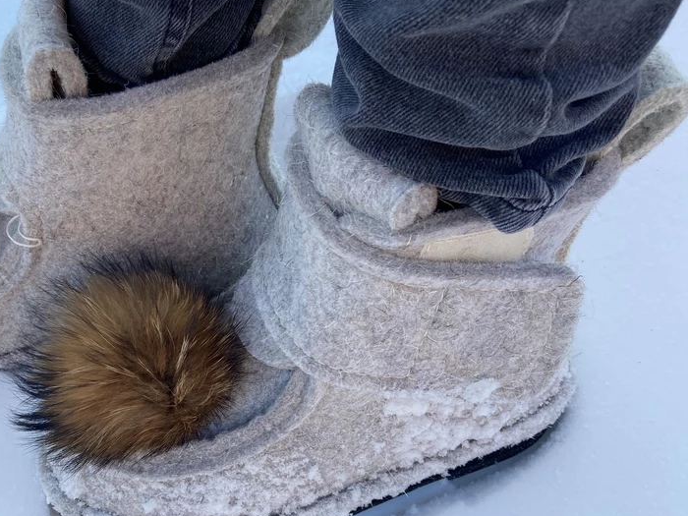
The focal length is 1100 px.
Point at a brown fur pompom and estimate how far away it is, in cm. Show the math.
Location: (128, 366)
Edge pixels: (18, 427), (226, 311)
Apparent size = √((226 − 18)² + (427 − 311)²) = 238 px
True size ≈ 11.5 cm
Depth = focal length × true size / apparent size = 1100 × 11.5 / 238 = 53.2 cm
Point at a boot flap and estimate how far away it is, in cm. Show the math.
Location: (400, 307)
Edge pixels: (250, 274), (568, 345)
Apparent size = √((568 − 250)² + (345 − 274)²) = 326 px
True size ≈ 14.8 cm
Depth = focal length × true size / apparent size = 1100 × 14.8 / 326 = 49.9 cm
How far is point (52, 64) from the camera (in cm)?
50.5
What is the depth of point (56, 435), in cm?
54.1
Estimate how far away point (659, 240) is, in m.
0.668
